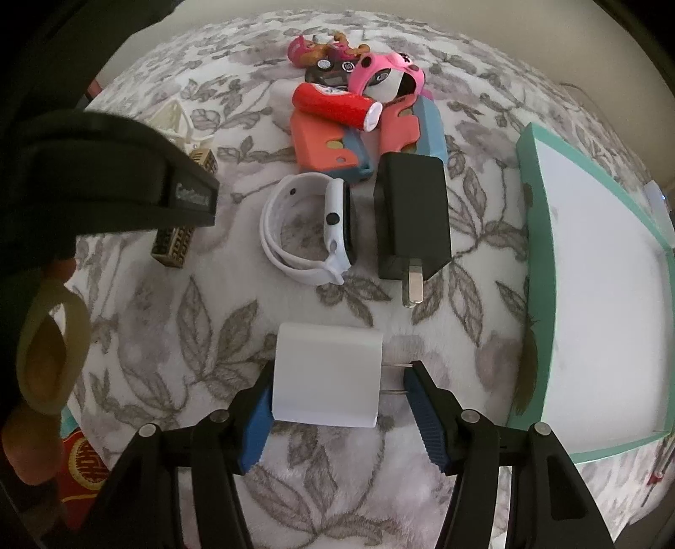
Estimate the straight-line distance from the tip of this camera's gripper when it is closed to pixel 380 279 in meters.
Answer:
0.049

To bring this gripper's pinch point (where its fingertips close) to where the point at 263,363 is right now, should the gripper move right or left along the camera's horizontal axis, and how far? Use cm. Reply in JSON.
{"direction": "left", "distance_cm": 4.0}

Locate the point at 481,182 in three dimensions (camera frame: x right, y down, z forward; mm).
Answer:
(94, -78, 145)

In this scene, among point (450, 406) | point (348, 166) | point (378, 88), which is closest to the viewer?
point (450, 406)

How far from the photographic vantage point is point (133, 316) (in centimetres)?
12.6

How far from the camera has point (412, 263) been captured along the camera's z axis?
3.96 inches

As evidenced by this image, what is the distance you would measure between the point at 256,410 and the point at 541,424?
0.324 ft

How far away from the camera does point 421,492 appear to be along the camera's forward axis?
4.00 inches

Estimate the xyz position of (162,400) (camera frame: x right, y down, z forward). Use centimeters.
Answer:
(-10.3, 5.9, 11.4)

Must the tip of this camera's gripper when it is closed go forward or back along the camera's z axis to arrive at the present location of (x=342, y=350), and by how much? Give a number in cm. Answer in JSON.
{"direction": "back", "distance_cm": 2.9}

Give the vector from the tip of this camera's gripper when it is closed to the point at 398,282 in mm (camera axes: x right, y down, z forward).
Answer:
(27, -44, 0)

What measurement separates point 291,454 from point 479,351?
0.108 metres

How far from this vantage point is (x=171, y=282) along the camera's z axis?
131 mm

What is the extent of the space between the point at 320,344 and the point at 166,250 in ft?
0.324

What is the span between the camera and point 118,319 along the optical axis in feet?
0.412

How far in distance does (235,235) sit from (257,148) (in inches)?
2.76

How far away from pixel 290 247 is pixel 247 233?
0.029 m

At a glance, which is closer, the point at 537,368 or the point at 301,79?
the point at 537,368

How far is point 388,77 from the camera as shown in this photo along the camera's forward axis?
0.175 meters

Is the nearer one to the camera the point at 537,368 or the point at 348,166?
the point at 537,368

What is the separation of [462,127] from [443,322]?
0.157 meters

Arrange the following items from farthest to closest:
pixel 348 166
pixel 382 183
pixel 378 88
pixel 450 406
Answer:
pixel 378 88
pixel 348 166
pixel 382 183
pixel 450 406

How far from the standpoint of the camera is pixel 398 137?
0.126 metres

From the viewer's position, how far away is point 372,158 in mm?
142

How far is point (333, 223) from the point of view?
0.102m

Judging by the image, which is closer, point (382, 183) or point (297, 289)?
point (382, 183)

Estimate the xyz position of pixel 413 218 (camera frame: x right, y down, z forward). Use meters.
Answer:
(0.028, -0.031, 0.096)
